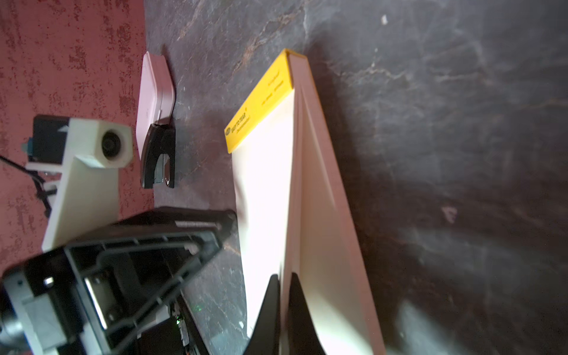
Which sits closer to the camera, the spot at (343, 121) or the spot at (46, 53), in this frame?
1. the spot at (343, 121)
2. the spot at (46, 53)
1
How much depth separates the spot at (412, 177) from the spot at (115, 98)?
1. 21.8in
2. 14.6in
2
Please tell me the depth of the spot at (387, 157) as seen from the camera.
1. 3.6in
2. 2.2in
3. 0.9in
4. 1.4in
1
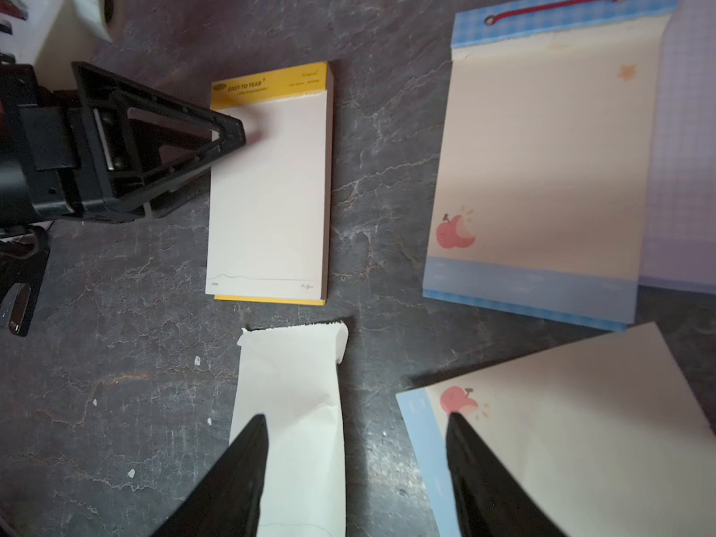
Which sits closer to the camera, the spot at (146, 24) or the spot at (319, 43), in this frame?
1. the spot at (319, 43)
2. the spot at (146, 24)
1
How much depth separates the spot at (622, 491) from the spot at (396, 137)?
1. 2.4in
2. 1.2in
1
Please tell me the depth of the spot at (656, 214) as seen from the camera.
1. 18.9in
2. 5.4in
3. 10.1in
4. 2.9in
2
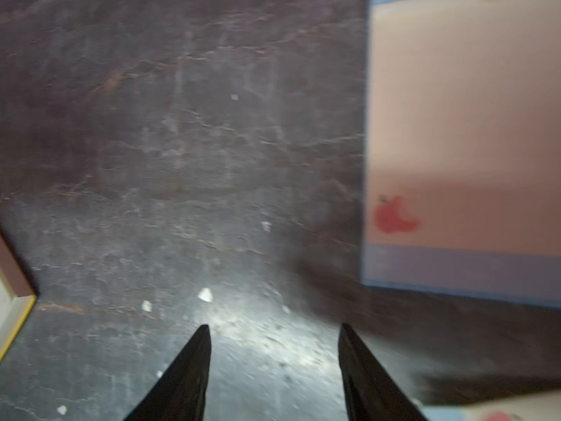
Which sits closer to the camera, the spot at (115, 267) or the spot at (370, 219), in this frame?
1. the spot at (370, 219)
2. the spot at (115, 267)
1
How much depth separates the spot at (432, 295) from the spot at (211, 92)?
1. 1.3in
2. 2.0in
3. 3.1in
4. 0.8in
1
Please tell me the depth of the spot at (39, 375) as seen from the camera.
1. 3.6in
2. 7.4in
2
